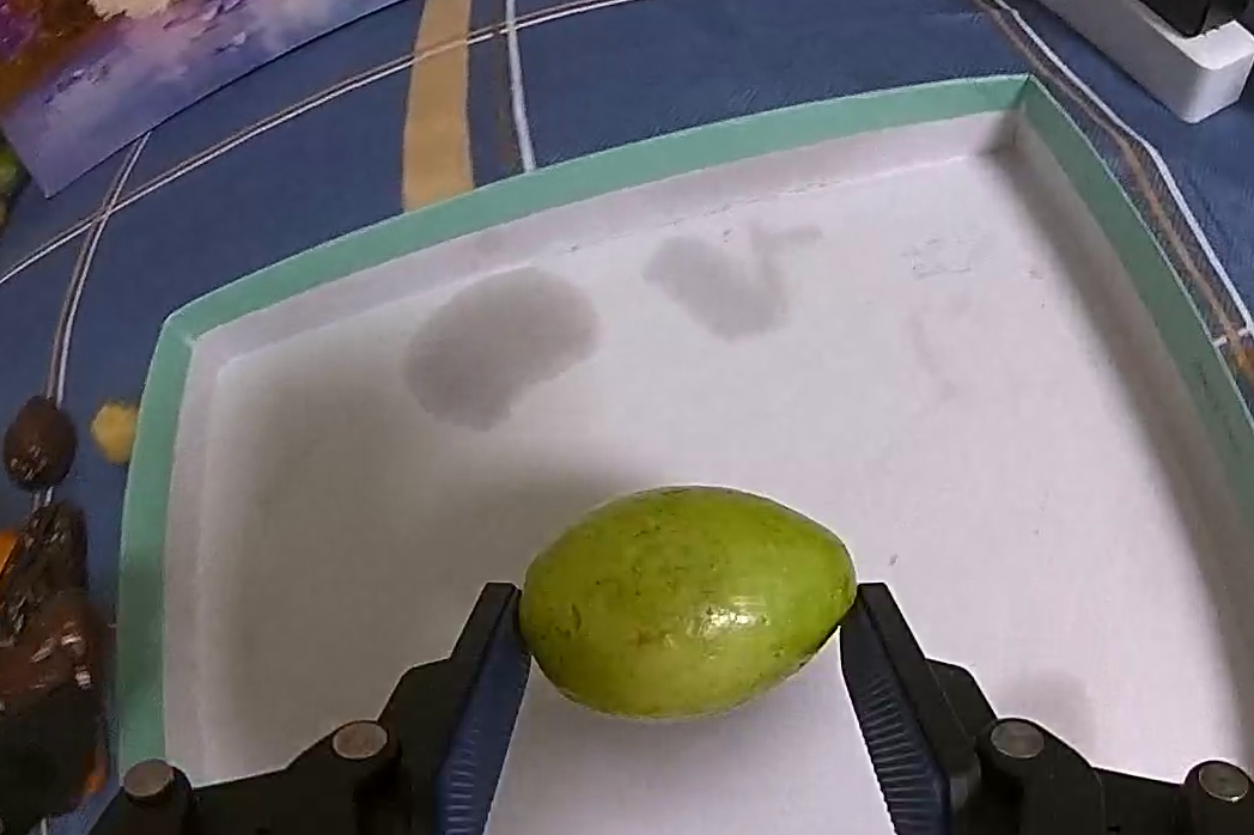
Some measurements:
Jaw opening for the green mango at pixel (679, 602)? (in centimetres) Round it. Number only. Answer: 4
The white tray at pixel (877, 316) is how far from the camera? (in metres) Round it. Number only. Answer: 0.19
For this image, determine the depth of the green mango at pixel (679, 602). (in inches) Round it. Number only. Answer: 4
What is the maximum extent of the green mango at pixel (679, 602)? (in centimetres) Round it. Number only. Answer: 5
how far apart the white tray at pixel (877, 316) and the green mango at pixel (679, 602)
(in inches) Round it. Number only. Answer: 5
